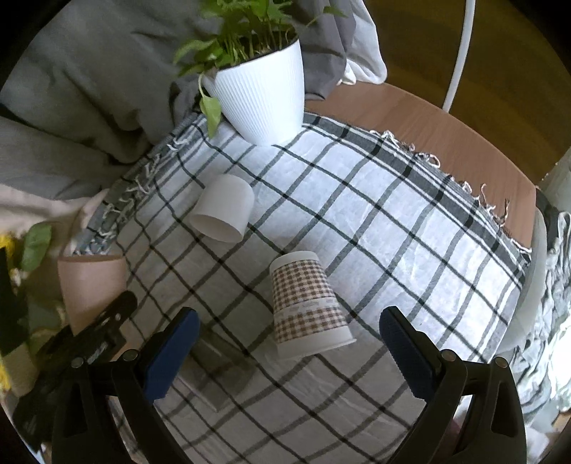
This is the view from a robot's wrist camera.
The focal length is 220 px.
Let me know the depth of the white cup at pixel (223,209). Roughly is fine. Around 22 centimetres.
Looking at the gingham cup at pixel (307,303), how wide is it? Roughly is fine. Around 6 centimetres.
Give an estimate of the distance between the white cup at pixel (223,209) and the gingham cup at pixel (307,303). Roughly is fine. Around 13 centimetres.
